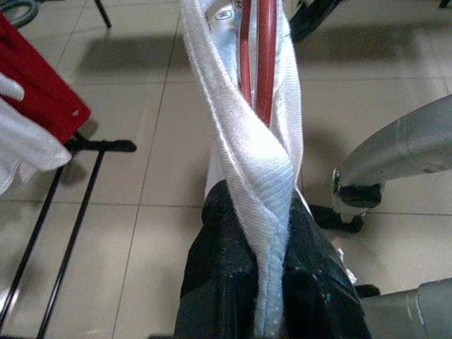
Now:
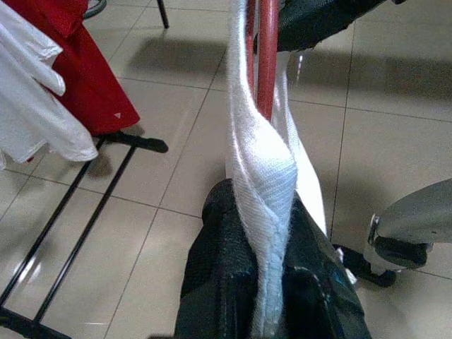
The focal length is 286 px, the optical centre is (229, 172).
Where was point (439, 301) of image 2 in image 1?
[400, 235]
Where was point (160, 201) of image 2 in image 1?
[139, 199]
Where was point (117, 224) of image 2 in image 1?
[101, 230]
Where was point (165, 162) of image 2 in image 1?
[136, 161]
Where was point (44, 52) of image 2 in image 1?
out of view
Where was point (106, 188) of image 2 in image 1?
[83, 197]
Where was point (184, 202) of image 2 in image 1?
[163, 195]
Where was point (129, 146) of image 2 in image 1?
[97, 152]
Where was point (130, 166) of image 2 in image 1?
[101, 171]
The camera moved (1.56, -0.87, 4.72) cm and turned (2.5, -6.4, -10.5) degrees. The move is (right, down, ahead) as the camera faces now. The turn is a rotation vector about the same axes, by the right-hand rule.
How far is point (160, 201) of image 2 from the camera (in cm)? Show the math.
Same point in image 1: (139, 199)
Lens distortion: small
Without the rotation = (139, 199) rotated by (-2.5, 6.4, 10.5) degrees = (168, 197)
Parallax in x = 168 - 160 = 8 px, too small to triangulate
Estimated depth ~ 95.2 cm
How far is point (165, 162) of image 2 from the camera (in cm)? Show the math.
Same point in image 1: (136, 161)
Lens distortion: small
Without the rotation = (136, 161) rotated by (-2.5, 6.4, 10.5) degrees = (172, 160)
Parallax in x = 172 - 165 = 7 px, too small to triangulate
Estimated depth ~ 101.8 cm
